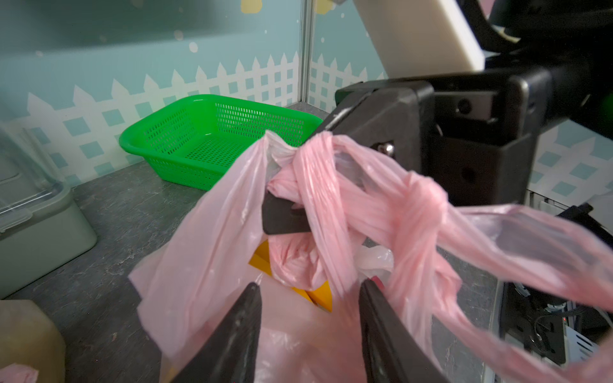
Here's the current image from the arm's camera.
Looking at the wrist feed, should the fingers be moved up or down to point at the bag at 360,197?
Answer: up
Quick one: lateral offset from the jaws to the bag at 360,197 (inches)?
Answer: 0.8 in to the right
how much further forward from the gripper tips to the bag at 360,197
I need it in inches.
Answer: roughly 0.4 in
